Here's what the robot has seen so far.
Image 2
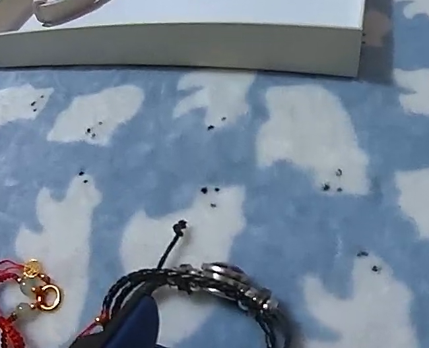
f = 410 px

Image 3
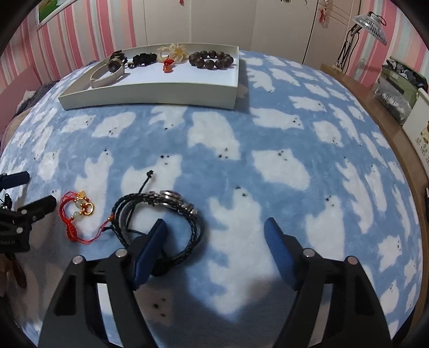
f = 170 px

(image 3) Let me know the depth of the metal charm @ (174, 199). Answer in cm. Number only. 11.7
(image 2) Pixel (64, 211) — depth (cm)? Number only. 20.0
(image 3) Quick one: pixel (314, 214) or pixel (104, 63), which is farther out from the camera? pixel (104, 63)
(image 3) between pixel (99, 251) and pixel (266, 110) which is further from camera pixel (266, 110)
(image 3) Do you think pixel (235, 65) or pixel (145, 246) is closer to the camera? pixel (145, 246)
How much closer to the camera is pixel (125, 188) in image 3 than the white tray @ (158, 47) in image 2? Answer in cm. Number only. 11.1
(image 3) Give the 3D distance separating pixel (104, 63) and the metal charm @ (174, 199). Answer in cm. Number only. 41.2
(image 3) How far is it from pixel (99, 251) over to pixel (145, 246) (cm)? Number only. 6.4
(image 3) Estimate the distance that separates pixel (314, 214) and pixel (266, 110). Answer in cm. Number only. 15.0
